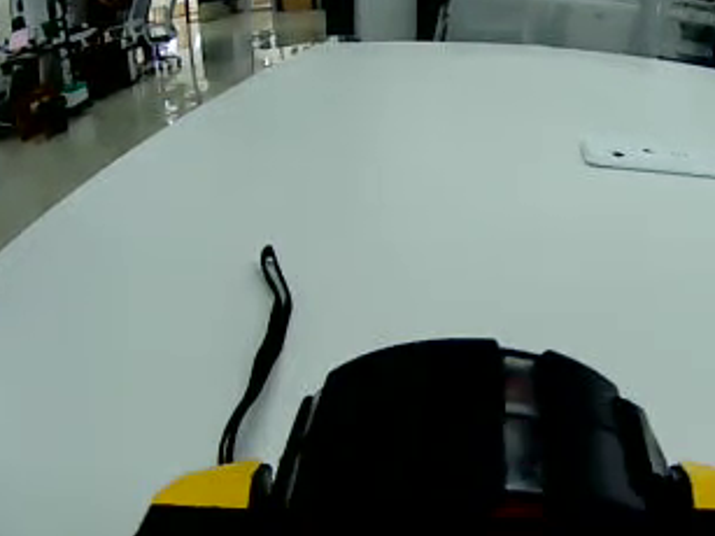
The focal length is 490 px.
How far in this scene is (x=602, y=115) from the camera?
1.492ft

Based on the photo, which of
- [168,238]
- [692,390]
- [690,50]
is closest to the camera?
[692,390]

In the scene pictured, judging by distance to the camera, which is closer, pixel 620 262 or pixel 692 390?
pixel 692 390

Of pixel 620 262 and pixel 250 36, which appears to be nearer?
pixel 620 262

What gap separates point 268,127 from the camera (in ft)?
1.59

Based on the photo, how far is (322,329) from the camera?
0.23m

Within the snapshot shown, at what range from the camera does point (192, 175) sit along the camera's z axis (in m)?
0.40

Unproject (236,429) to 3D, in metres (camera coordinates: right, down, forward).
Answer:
(-0.048, 0.059, 0.174)

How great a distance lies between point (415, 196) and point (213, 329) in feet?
0.54

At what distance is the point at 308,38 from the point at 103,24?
2.27m

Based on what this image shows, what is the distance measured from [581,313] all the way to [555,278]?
3.0 centimetres

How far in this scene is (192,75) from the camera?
418.3 centimetres

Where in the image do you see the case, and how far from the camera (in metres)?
(462, 474), 0.069 metres

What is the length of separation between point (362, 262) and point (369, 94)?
0.36 meters

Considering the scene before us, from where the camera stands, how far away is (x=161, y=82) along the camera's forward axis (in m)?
4.24

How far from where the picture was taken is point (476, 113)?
0.47 meters

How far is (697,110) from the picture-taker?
47.7 cm

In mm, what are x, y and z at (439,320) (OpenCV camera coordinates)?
(37, 24, 222)
